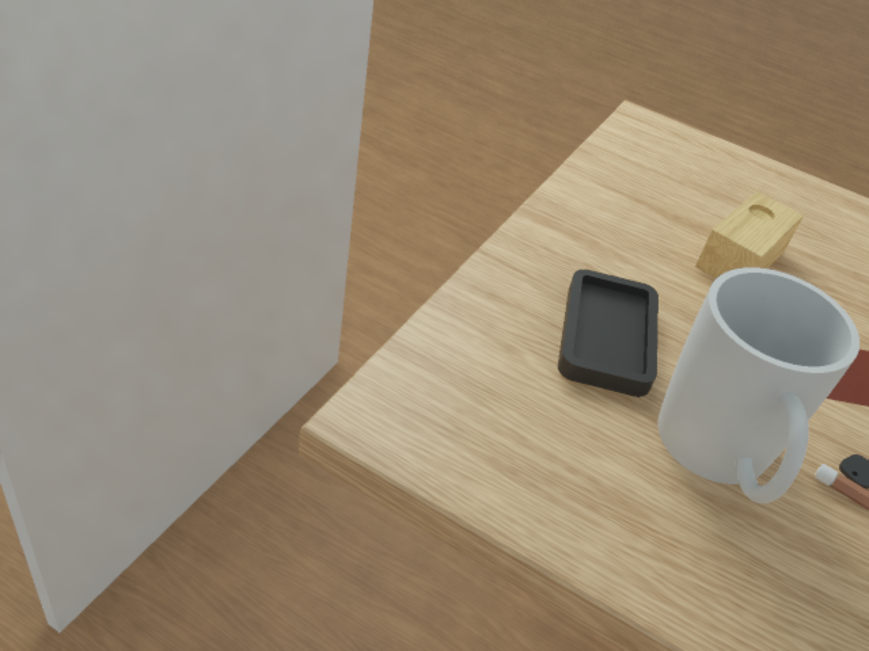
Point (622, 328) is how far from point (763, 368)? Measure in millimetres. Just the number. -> 166
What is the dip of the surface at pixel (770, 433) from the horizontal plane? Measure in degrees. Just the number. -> 87
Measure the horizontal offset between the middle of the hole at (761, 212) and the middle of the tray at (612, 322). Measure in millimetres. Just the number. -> 191
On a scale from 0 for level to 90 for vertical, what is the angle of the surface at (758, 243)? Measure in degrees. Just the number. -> 0
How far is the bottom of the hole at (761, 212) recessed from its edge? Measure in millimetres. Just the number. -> 5
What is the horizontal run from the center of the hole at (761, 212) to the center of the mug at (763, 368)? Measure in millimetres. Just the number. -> 231
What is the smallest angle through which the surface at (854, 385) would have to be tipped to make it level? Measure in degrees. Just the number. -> 11
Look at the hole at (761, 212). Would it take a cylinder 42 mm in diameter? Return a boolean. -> false
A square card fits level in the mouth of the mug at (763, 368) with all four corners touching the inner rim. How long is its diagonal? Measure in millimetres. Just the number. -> 80
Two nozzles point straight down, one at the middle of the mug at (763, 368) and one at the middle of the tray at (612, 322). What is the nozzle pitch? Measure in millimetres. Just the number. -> 107
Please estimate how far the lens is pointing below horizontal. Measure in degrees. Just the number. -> 43
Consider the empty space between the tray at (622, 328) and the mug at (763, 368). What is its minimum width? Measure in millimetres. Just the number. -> 12
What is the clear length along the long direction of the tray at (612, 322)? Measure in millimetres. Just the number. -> 94
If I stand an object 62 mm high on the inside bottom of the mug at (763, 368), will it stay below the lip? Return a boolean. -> true
